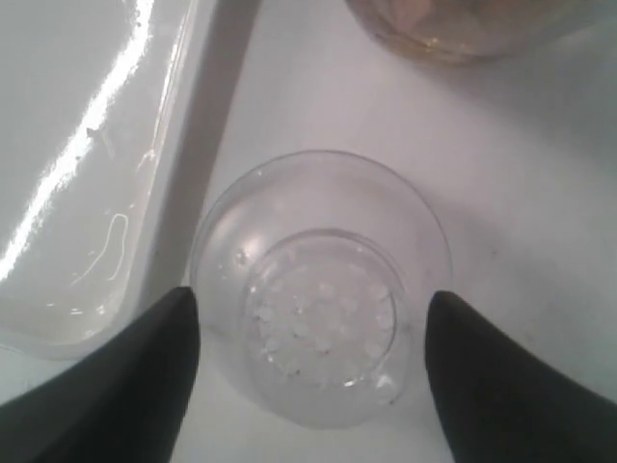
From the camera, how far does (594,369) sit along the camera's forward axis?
0.173 m

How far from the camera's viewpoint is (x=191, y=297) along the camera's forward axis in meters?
0.112

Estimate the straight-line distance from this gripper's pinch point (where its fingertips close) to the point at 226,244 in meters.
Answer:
0.060

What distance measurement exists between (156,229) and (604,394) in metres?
0.172

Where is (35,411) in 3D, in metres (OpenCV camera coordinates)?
(-0.038, 0.028, 0.066)

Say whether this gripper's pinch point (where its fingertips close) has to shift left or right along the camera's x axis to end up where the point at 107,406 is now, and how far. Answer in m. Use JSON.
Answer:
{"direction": "left", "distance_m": 0.030}

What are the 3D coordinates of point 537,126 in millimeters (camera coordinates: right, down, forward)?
(81, -30, 169)

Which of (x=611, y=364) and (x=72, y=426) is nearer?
(x=72, y=426)

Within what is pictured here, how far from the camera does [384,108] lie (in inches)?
6.63

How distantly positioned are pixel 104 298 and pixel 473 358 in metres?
0.128

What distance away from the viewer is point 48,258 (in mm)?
168

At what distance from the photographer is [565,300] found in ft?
0.564

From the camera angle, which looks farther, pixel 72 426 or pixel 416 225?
pixel 416 225

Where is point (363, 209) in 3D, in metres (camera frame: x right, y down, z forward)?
(0.020, 0.000, 0.167)

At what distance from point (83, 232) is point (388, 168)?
10.9cm

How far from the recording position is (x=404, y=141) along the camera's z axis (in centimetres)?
16.9

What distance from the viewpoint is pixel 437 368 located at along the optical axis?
11.1 cm

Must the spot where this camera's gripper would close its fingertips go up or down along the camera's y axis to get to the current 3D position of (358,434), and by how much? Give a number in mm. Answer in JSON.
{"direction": "down", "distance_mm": 48}

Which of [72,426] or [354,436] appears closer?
[72,426]

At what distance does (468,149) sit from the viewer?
0.555ft

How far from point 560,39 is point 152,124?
0.145 metres

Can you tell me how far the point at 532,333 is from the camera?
173mm

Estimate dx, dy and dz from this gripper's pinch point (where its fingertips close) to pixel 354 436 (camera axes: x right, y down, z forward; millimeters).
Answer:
(16, 49, 55)

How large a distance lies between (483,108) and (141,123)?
120mm
